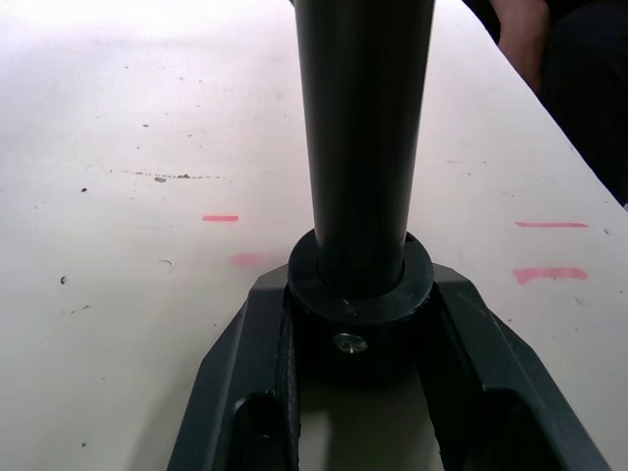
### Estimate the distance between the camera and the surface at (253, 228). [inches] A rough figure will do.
around 5 inches

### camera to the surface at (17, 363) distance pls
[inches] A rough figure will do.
around 4 inches

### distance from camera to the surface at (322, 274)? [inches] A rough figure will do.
around 3 inches

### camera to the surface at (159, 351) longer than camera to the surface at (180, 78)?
no

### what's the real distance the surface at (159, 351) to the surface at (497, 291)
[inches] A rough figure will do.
around 4 inches

